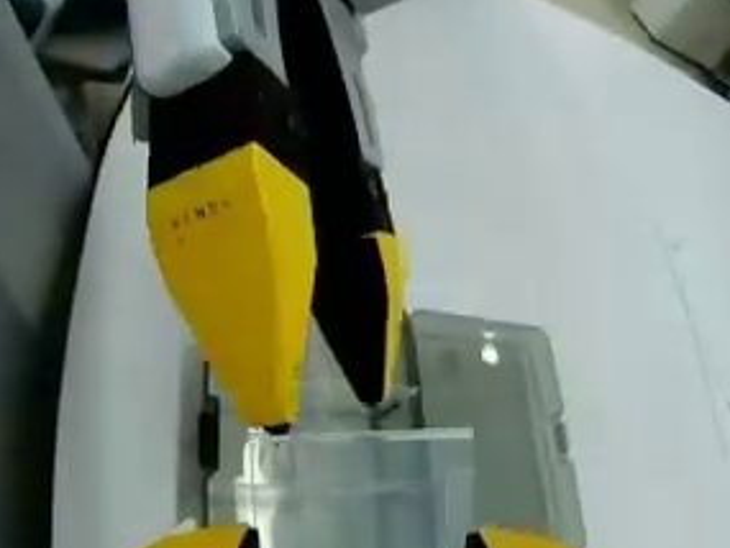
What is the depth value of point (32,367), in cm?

~27.5 cm

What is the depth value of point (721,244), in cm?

~63.0 cm

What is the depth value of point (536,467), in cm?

~33.0 cm

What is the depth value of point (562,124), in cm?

~60.0 cm

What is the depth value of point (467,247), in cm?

~43.5 cm

